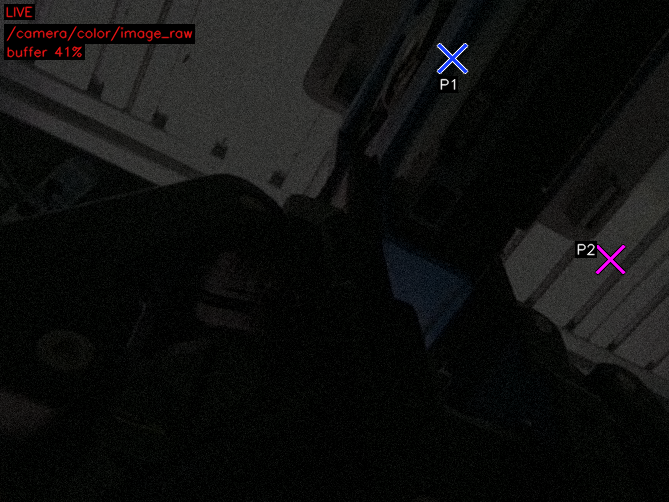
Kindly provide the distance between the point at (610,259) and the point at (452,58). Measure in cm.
33.3 cm
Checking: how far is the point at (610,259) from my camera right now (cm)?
41.5 cm
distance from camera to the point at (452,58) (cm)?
13.0 cm
